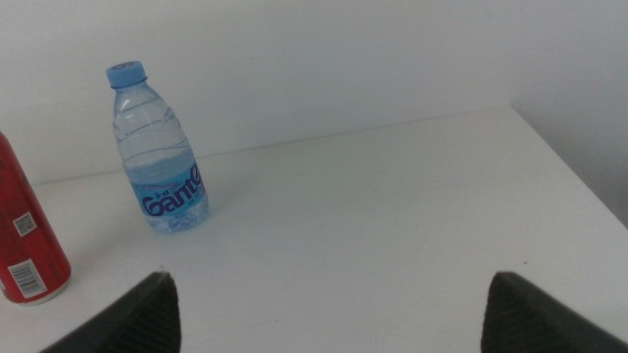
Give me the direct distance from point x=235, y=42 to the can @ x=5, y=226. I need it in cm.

31.4 cm

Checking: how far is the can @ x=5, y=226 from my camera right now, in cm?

40.1 cm

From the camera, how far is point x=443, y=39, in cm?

59.7 cm

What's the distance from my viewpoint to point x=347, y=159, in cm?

58.3 cm

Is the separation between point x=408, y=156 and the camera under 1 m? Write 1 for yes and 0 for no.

1

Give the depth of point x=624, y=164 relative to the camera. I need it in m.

0.684 m

